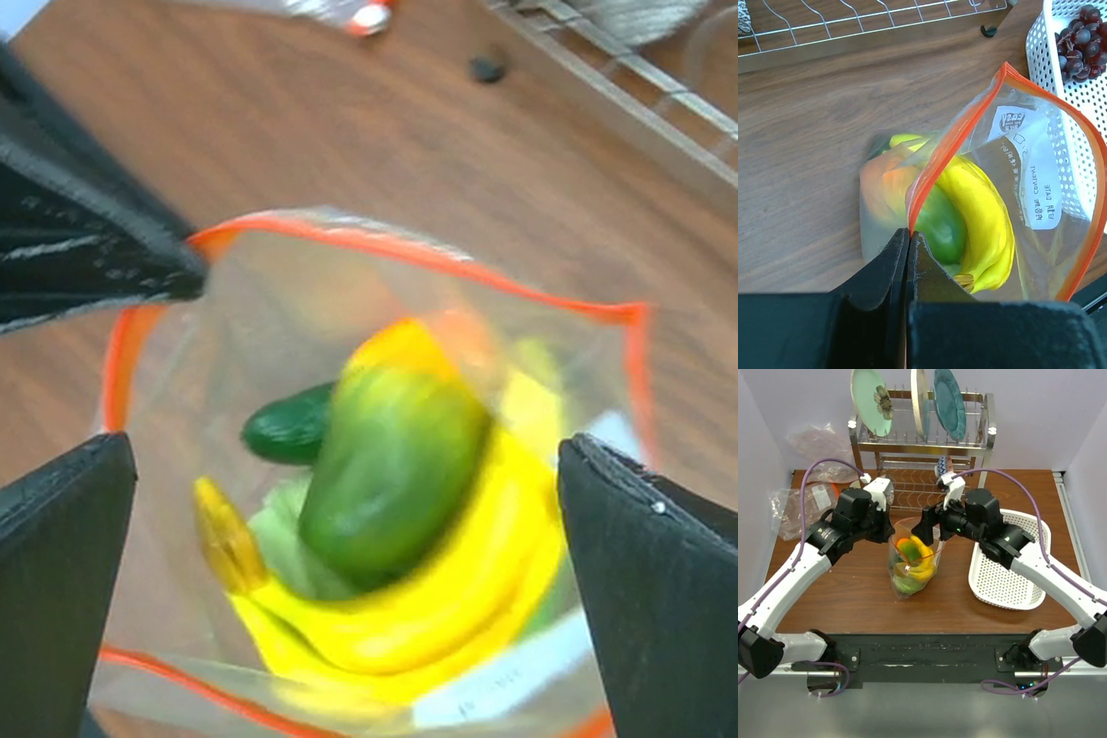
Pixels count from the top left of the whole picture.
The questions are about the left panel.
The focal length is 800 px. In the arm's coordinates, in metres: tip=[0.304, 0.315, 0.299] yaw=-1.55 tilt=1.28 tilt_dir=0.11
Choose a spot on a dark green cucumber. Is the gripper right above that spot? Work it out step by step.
Dark green cucumber: at (286, 425)
Where the gripper would land: (458, 558)
Error right in the image ≈ -0.073 m
Error up in the image ≈ 0.060 m
Image right, in the arm's axes = (cos(yaw), sin(yaw)) = (cos(-1.55), sin(-1.55)) = (0.021, -1.000)
Image up, in the arm's axes = (-sin(yaw), cos(yaw)) = (1.000, 0.021)
Move = error right * image right + error up * image up = -0.073 * (0.021, -1.000) + 0.060 * (1.000, 0.021) = (0.058, 0.074) m
New position = tip + move = (0.304, 0.315) + (0.058, 0.074) = (0.362, 0.389) m
Distance to move = sqrt(0.058^2 + 0.074^2) = 0.094 m
Lined up (within 0.02 m)? 0.094 >= 0.02, so no
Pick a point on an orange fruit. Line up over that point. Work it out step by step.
Orange fruit: at (393, 438)
Where the gripper would land: (458, 558)
Error right in the image ≈ -0.020 m
Error up in the image ≈ 0.042 m
Image right, in the arm's axes = (cos(yaw), sin(yaw)) = (cos(-1.55), sin(-1.55)) = (0.021, -1.000)
Image up, in the arm's axes = (-sin(yaw), cos(yaw)) = (1.000, 0.021)
Move = error right * image right + error up * image up = -0.020 * (0.021, -1.000) + 0.042 * (1.000, 0.021) = (0.042, 0.021) m
New position = tip + move = (0.304, 0.315) + (0.042, 0.021) = (0.346, 0.336) m
Distance to move = sqrt(0.042^2 + 0.021^2) = 0.047 m
Lined up already (within 0.02 m)? 0.047 >= 0.02, so no
